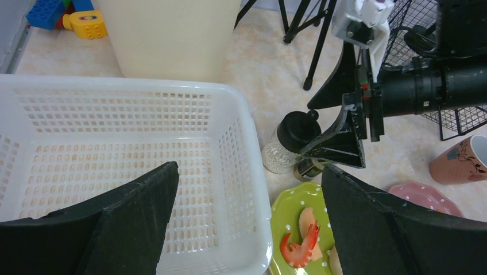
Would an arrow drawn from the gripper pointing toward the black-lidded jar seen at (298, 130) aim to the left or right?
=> Right
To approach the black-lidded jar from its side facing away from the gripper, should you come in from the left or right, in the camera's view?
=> Right
